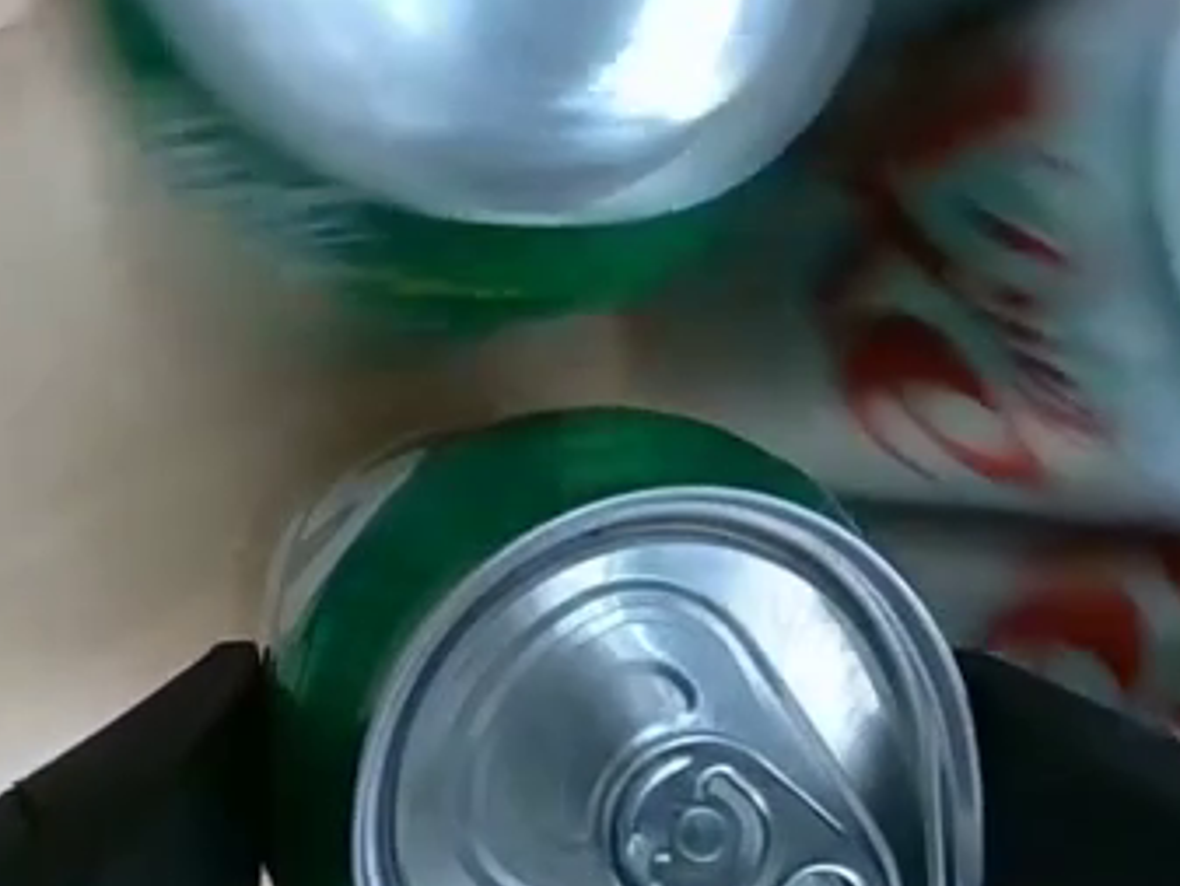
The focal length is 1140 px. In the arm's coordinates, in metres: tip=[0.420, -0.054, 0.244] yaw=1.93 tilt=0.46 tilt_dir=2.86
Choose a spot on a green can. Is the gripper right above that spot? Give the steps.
Green can: pixel (649, 796)
Where the gripper would land: (636, 690)
Gap right in the image ≈ -0.008 m
Gap up in the image ≈ -0.004 m
Image right, in the arm's axes = (cos(yaw), sin(yaw)) = (cos(1.93), sin(1.93)) = (-0.352, 0.936)
Image up, in the arm's axes = (-sin(yaw), cos(yaw)) = (-0.936, -0.352)
Move = gap right × image right + gap up × image up = -0.008 × (-0.352, 0.936) + (-0.004) × (-0.936, -0.352) = (0.007, -0.006) m
New position = tip + move = (0.420, -0.054) + (0.007, -0.006) = (0.427, -0.060) m
Length of the move = √(0.007² + (-0.006)²) = 0.009 m
Lined up (within 0.02 m)? 0.009 < 0.02, so yes
